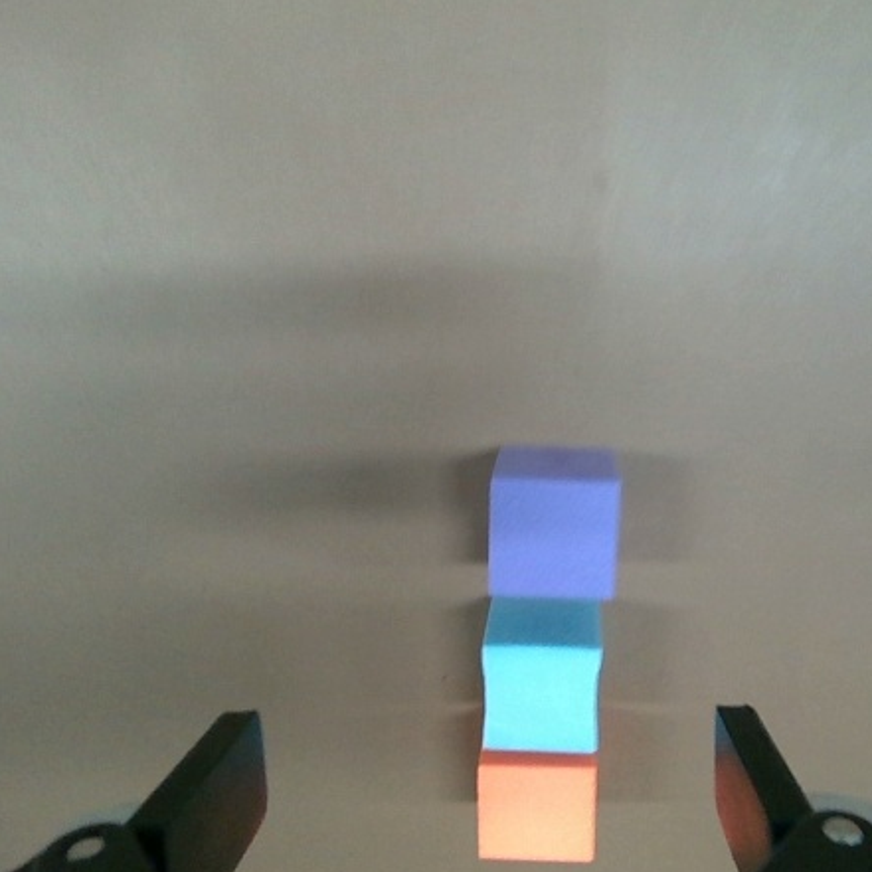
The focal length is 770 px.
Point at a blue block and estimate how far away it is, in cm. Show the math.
Position in the image: (542, 645)
Endpoints: (485, 675), (598, 675)
Apparent span = 598 − 485 = 113 px
Physical span ≈ 5.8 cm
Distance = focal length × physical span ÷ apparent span = 770 × 5.8 ÷ 113 = 39.5 cm
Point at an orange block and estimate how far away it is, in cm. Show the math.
Position in the image: (538, 799)
Endpoints: (480, 804), (596, 808)
Apparent span = √((596 − 480)² + (808 − 804)²) = 116 px
Physical span ≈ 6.2 cm
Distance = focal length × physical span ÷ apparent span = 770 × 6.2 ÷ 116 = 41.2 cm
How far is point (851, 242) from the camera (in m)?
0.38
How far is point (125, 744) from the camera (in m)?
0.48
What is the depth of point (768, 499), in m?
0.42
